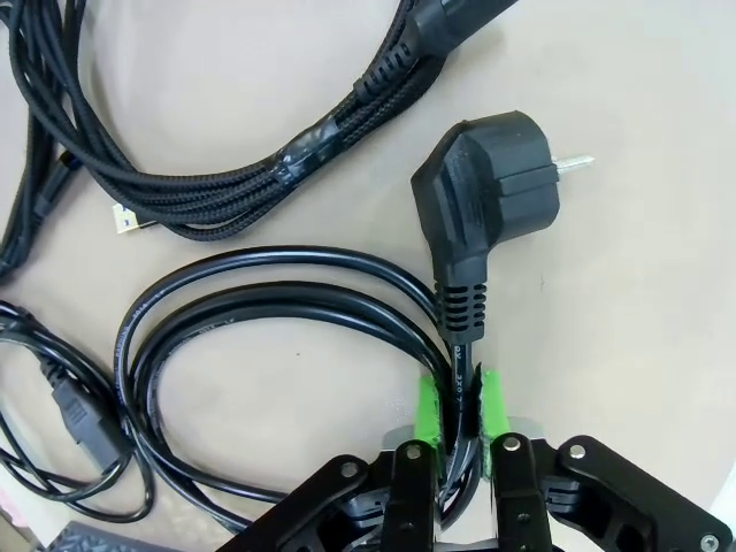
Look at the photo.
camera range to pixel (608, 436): 0.17 meters
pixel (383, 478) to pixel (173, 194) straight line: 0.12 meters
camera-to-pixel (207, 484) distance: 0.18 meters
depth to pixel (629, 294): 0.15 meters
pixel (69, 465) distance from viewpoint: 0.21 meters
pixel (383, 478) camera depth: 0.10 meters
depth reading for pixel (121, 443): 0.16 meters
